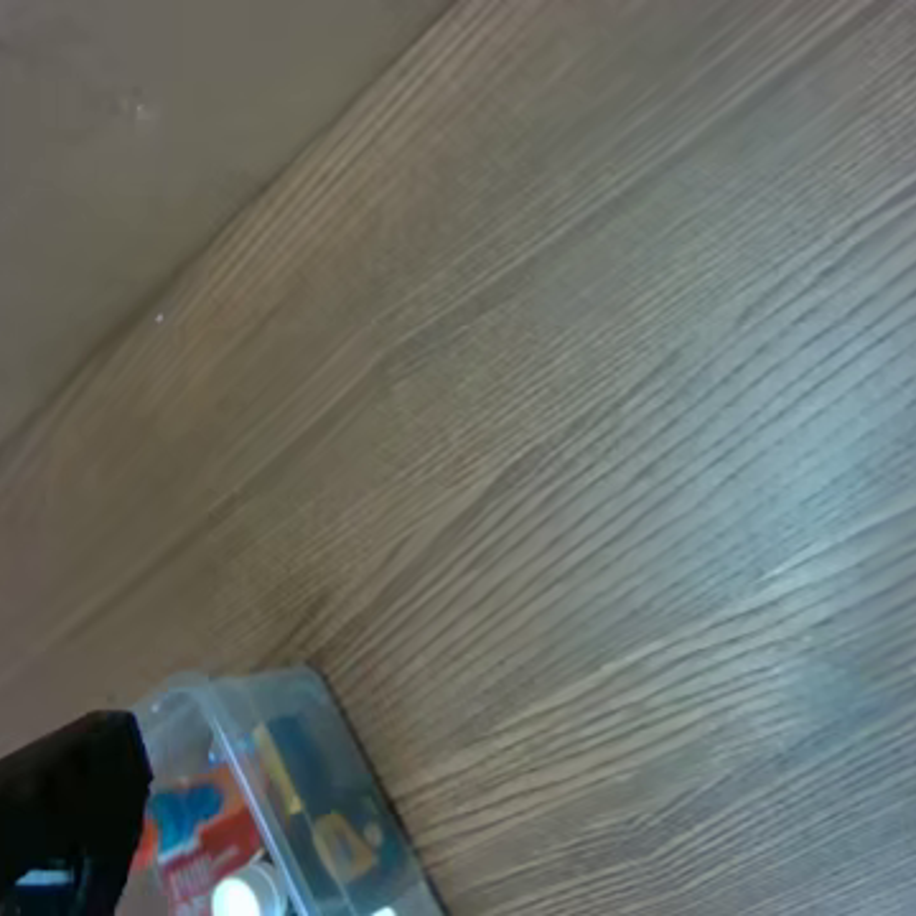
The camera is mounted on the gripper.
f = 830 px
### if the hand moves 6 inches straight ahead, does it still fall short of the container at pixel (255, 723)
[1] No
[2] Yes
2

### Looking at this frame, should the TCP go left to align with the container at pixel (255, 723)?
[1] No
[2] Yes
2

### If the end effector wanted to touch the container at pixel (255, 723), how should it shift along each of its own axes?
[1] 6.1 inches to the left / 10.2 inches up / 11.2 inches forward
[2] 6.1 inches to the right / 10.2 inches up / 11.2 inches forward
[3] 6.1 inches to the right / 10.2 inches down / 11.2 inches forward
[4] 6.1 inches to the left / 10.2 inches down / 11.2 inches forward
4

